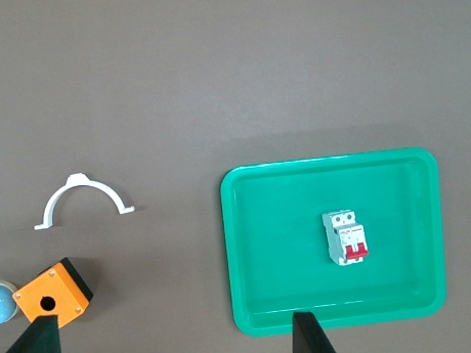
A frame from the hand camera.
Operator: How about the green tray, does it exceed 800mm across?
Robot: No
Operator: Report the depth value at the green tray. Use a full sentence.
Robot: From the lens, the green tray is about 630mm away.
